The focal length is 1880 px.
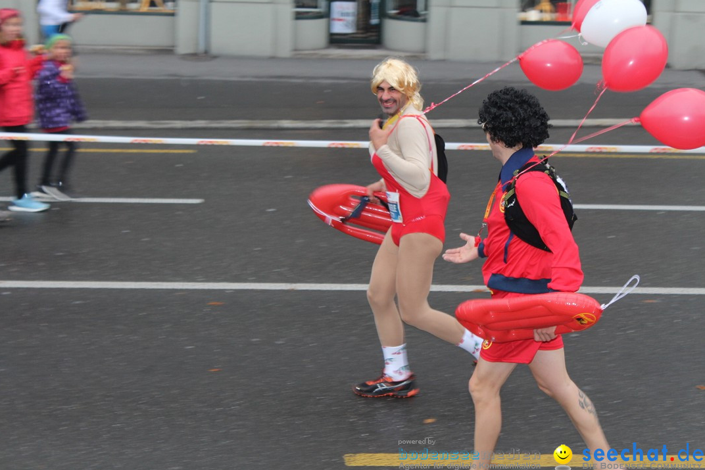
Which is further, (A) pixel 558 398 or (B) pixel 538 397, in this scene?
(B) pixel 538 397

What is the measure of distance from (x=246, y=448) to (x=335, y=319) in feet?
10.7

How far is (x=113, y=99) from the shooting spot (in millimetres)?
27076

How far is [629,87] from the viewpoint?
8.95 meters

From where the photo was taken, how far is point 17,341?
11.6 metres

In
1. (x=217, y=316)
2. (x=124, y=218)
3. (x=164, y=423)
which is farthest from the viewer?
(x=124, y=218)

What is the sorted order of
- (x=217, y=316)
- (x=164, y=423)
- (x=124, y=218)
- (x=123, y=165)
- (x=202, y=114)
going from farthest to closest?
1. (x=202, y=114)
2. (x=123, y=165)
3. (x=124, y=218)
4. (x=217, y=316)
5. (x=164, y=423)

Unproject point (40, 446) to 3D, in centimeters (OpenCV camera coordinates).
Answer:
(-152, 103, 917)

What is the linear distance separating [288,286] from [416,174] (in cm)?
437

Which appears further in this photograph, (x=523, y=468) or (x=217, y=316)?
(x=217, y=316)

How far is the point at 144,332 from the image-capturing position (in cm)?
1190

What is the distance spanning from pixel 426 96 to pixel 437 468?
19338 mm

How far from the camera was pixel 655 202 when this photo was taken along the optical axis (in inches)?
708

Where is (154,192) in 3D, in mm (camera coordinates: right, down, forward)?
(-1940, -420, 18467)

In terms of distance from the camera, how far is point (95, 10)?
3468 cm

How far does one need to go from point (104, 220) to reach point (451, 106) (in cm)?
1087

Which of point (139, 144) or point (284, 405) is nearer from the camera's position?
point (284, 405)

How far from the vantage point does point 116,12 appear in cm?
3462

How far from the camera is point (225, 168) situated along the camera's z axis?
20187 millimetres

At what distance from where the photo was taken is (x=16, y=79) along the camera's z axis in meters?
16.7

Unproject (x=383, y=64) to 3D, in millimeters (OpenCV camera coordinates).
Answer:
(157, -874, 9657)

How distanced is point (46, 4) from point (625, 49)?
18.1m

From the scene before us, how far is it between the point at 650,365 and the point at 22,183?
7914 mm
